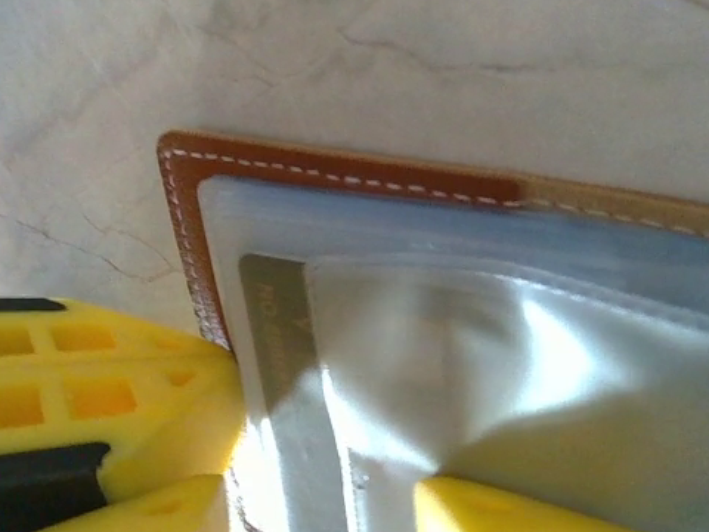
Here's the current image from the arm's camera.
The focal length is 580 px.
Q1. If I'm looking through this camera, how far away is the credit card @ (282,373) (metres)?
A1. 0.100 metres.

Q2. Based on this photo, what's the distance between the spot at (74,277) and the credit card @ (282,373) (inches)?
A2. 2.6 inches.

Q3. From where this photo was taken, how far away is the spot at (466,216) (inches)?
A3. 2.9 inches.

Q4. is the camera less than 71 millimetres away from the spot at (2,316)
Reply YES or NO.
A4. NO.

